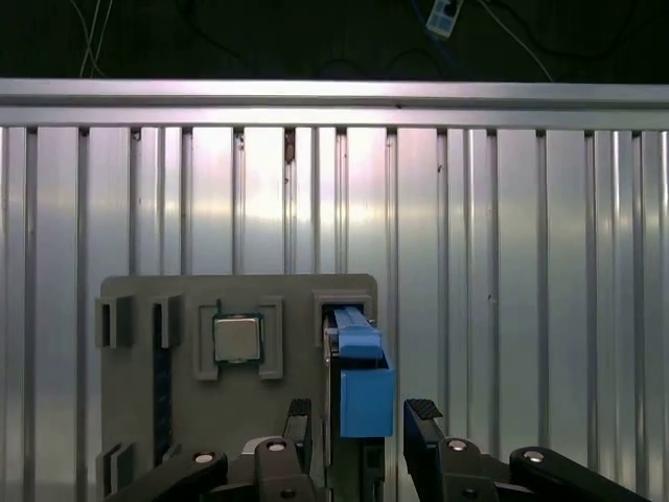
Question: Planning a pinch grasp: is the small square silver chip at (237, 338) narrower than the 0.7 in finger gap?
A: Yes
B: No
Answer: B

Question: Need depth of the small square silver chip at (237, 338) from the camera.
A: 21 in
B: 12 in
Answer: B

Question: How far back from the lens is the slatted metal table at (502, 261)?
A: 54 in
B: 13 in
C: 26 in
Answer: B

